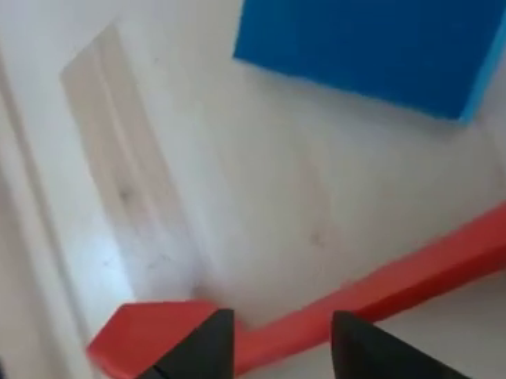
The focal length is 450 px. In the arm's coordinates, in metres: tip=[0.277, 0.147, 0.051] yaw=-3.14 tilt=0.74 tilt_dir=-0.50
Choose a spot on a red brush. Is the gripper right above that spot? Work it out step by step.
Red brush: pixel (472, 256)
Going straight down, the gripper lands at: (309, 320)
Offset right in the image ≈ 0.038 m
Offset up in the image ≈ 0.018 m
Image right, in the arm's axes = (cos(yaw), sin(yaw)) = (cos(-3.14), sin(-3.14)) = (-1.000, -0.002)
Image up, in the arm's axes = (-sin(yaw), cos(yaw)) = (0.002, -1.000)
Move = offset right × image right + offset up × image up = 0.038 × (-1.000, -0.002) + 0.018 × (0.002, -1.000) = (-0.038, -0.018) m
Goal = tip + move = (0.277, 0.147) + (-0.038, -0.018) = (0.239, 0.129) m
Distance to move = √((-0.038)² + (-0.018)²) = 0.042 m
Lined up (within 0.02 m)? 0.042 ≥ 0.02, so no
